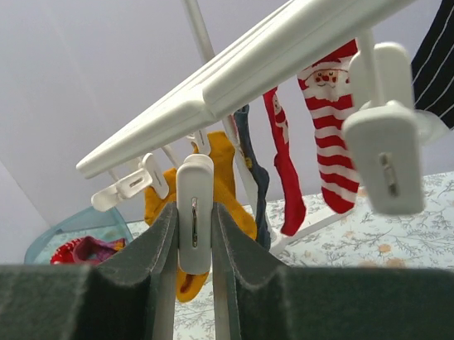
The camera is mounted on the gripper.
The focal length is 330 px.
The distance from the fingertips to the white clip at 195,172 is 2.9cm.
